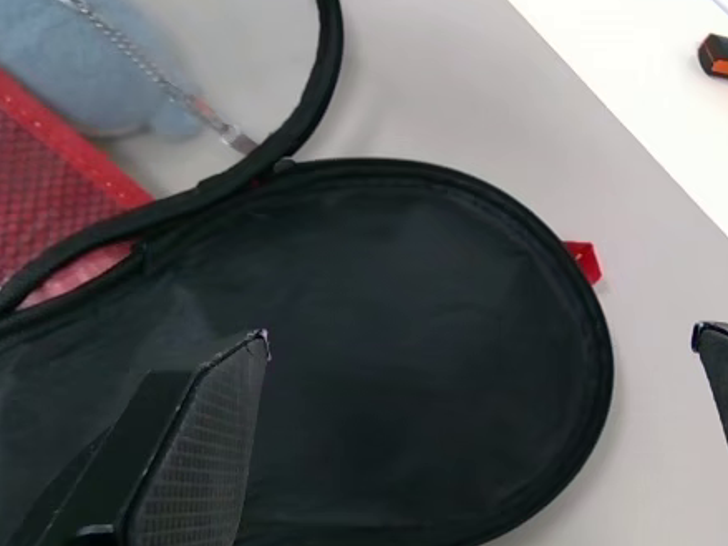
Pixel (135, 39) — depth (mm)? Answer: 283 mm
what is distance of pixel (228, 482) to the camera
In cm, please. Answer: 8.7 cm
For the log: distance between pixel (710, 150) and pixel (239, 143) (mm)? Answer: 296 mm
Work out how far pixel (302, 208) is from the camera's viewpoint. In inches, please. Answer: 10.3 in
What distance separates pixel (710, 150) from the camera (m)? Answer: 0.399 m
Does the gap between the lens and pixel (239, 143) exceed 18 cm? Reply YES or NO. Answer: YES
